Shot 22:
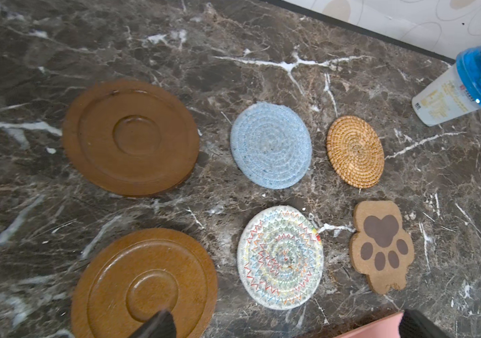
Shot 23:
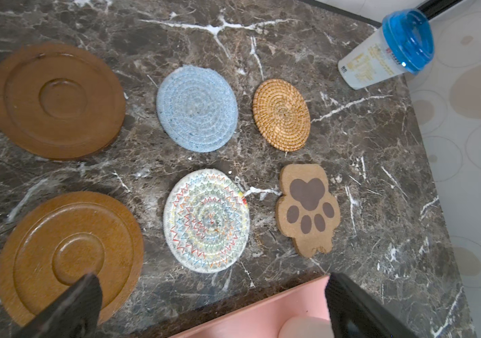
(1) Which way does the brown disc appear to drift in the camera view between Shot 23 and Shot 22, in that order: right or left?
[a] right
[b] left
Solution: [a] right
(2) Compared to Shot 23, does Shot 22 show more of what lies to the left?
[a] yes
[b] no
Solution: [a] yes
